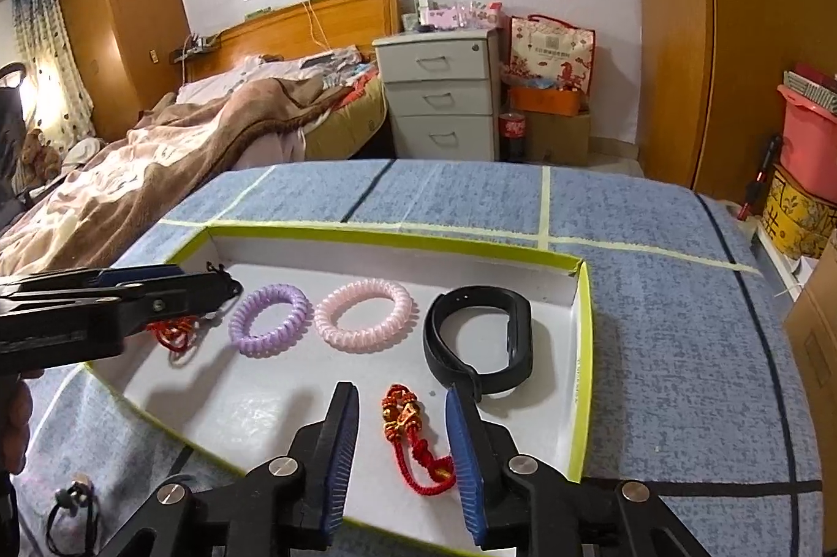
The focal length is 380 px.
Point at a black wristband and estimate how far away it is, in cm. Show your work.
Pixel: (444, 363)
Endpoints: (423, 346), (531, 341)
Size in the image = sqrt((531 - 423)^2 + (346 - 341)^2) = 108 px
Actual size ≈ 5.0 cm
Depth = focal length * actual size / size in the image = 380 * 5.0 / 108 = 17.6 cm
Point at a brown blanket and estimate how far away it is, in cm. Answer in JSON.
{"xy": [107, 202], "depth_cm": 64.9}
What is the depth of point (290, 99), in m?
1.096
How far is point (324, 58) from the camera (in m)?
1.352
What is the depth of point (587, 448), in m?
0.139
